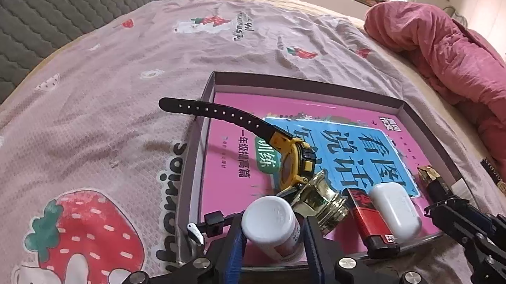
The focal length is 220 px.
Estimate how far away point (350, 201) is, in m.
0.16
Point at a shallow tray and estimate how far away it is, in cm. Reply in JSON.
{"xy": [302, 86], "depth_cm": 27.5}
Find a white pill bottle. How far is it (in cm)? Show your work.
Position in the image: (272, 227)
Opposite edges: (249, 241), (296, 218)
Apparent size = √((296 − 249)² + (241 − 218)²) = 52 px
Real size ≈ 2.6 cm
Depth = focal length × real size / apparent size = 220 × 2.6 / 52 = 11.0 cm
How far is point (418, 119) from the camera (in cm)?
28.2
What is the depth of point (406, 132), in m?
0.29
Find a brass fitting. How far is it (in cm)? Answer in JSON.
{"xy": [321, 200], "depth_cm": 13.6}
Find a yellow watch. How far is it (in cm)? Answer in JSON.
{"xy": [297, 158], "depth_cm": 15.2}
